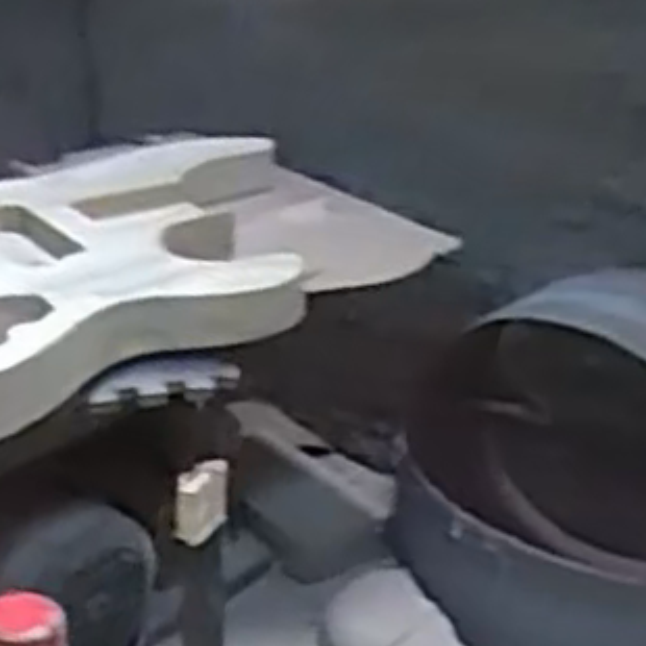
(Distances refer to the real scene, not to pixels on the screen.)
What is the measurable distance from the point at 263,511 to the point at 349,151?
1.226 feet

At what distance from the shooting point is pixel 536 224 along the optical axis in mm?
1158

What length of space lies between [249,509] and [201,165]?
283mm

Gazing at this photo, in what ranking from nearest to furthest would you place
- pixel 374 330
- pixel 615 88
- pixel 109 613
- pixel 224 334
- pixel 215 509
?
pixel 215 509, pixel 224 334, pixel 109 613, pixel 615 88, pixel 374 330

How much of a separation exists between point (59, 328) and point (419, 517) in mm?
365

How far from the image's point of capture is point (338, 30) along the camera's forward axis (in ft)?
3.99

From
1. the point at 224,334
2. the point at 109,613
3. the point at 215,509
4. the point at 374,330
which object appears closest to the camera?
the point at 215,509

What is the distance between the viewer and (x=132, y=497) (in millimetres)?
1035

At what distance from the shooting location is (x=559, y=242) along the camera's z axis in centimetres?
115.7

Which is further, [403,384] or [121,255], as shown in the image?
[403,384]

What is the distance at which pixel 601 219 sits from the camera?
3.695ft

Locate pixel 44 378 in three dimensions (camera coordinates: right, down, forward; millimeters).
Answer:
(-150, 30, 765)

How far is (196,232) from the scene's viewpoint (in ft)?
3.07

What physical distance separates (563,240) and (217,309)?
0.39m

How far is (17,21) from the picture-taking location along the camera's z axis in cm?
145.9

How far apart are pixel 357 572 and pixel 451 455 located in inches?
8.02

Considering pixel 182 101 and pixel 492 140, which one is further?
pixel 182 101

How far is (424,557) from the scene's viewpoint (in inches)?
41.06

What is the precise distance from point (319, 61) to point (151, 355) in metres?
0.49

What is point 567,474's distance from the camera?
1214mm

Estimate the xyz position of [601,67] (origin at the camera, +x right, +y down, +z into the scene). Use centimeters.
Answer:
(21.0, -19.3, 112.8)

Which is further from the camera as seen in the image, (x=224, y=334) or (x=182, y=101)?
(x=182, y=101)

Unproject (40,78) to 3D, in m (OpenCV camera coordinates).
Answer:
(-0.295, -0.256, 1.493)
